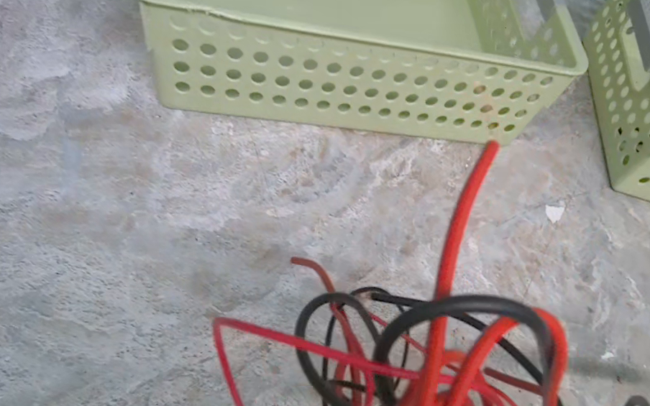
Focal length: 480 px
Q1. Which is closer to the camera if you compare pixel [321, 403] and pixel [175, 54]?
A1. pixel [321, 403]

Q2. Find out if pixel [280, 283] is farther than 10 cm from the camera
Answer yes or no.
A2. yes

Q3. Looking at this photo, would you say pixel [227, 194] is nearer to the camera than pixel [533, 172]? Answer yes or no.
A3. yes

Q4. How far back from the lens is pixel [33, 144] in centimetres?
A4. about 30.8 cm

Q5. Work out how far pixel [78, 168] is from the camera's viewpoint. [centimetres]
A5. about 30.5 cm

